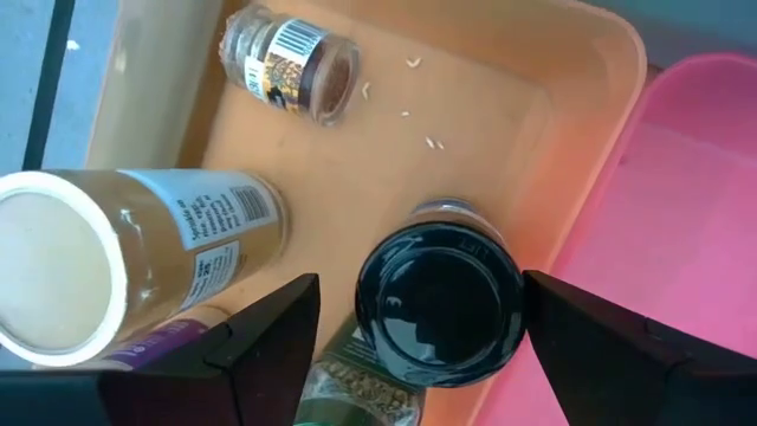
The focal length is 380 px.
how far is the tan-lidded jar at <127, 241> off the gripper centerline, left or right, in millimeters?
left: 81mm
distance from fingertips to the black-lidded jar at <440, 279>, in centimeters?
around 2.2cm
